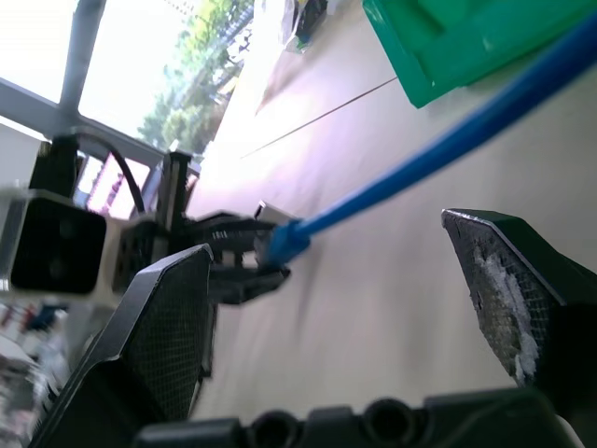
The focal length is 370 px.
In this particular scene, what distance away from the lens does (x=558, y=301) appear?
5.8cm

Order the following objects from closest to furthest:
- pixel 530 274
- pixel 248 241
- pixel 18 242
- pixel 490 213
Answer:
pixel 530 274 < pixel 490 213 < pixel 18 242 < pixel 248 241

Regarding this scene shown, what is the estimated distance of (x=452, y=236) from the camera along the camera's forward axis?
0.10 m

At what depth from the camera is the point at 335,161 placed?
30.1 centimetres

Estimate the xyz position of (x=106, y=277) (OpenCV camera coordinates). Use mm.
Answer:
(-93, 27, 183)

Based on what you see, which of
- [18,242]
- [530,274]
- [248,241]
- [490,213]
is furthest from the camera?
[248,241]

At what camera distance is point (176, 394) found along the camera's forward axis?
7.2cm

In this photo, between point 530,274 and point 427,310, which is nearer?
point 530,274

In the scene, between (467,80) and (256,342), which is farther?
(256,342)

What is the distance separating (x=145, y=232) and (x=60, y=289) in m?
0.05

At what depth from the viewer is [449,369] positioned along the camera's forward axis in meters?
0.16

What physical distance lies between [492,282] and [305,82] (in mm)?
405

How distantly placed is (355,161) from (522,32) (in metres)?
0.13

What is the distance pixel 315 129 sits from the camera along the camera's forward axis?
14.03 inches

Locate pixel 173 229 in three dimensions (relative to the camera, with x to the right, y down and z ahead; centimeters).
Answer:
(-6.3, 0.3, 19.3)

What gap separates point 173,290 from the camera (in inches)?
3.07

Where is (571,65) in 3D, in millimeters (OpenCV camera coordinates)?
(71, -40, 92)

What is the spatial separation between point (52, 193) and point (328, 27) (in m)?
0.41

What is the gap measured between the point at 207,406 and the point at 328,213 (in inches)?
8.31

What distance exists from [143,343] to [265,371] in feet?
0.65

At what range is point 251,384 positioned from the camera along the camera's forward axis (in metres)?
0.25

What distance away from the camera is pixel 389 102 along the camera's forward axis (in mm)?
282

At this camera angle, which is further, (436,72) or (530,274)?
(436,72)
